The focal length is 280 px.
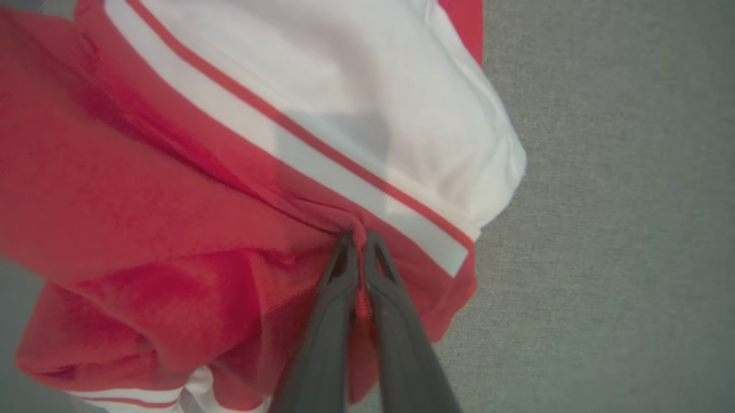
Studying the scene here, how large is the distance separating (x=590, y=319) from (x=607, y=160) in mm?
102

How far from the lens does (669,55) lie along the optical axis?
164mm

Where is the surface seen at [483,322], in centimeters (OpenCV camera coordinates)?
(6.9, 6.2, 16.9)

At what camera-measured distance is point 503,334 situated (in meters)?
0.173

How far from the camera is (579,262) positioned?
0.170 m

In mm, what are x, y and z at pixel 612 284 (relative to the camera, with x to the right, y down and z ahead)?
(158, 42, 176)

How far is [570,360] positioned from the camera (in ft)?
0.609

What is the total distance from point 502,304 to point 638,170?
0.119m

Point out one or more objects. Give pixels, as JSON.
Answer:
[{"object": "garment", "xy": [171, 218]}]

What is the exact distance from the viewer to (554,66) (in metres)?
0.155

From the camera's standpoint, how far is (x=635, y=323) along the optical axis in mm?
186

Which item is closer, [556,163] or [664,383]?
[556,163]

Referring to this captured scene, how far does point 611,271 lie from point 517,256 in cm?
6.9

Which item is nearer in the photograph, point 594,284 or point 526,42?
point 526,42

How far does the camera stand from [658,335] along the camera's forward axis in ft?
0.632

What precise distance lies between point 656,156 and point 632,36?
7.5 centimetres

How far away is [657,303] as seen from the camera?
18.5 cm

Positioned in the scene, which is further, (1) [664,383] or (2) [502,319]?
(1) [664,383]
